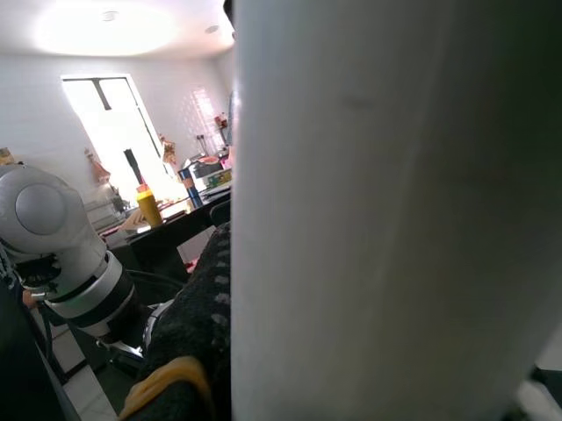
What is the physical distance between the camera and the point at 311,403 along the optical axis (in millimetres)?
62

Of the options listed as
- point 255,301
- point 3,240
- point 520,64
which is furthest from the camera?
point 3,240

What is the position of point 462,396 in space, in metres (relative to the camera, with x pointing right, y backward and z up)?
(0.031, -0.059, -0.032)

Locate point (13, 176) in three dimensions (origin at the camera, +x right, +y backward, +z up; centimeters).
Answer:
(-19.1, -25.2, 2.2)

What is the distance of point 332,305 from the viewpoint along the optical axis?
55 millimetres

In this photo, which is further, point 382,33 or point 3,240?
point 3,240

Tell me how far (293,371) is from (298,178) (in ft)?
0.112

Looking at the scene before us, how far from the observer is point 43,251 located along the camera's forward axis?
0.263 m

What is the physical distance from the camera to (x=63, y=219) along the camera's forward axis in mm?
270

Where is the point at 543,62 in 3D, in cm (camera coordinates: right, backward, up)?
(3.1, -4.1, 1.7)

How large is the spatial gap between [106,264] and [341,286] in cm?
30.7

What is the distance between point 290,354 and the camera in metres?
0.060

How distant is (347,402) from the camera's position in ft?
0.200

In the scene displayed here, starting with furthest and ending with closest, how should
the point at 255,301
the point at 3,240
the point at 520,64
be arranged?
the point at 3,240 → the point at 255,301 → the point at 520,64

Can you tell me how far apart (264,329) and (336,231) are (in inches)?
0.94

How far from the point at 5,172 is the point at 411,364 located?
11.76 inches

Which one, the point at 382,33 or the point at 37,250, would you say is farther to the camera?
the point at 37,250

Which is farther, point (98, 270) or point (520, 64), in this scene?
point (98, 270)

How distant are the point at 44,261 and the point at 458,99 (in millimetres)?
314

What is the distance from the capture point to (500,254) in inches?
1.87

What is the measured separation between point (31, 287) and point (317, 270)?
31.0 cm

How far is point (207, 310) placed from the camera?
67mm

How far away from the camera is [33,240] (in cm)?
25.5
